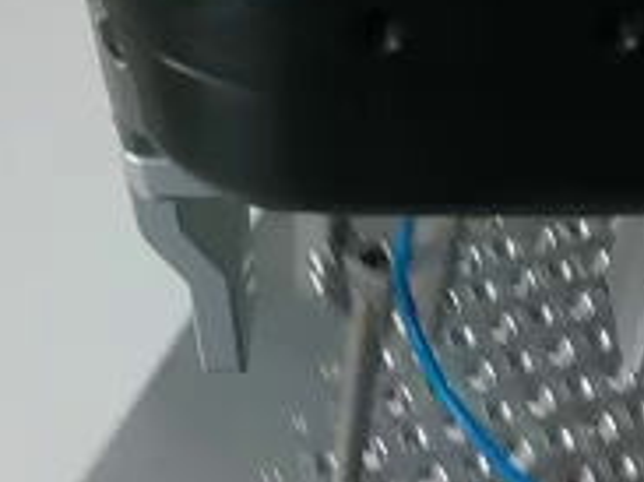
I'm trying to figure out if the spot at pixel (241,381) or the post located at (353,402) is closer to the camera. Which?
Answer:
The post located at (353,402) is the nearer one.
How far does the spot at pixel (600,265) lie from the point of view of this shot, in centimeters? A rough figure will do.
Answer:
It's roughly 36 centimeters from the lens.
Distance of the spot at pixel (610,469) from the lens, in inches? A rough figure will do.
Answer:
I'd estimate 12 inches.
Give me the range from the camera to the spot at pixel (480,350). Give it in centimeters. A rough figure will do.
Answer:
Looks like 34 centimeters.
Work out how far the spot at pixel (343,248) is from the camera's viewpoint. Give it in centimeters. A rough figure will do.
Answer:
Looks like 21 centimeters.
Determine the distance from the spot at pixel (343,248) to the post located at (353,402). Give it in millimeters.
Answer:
It comes to 52 millimeters.
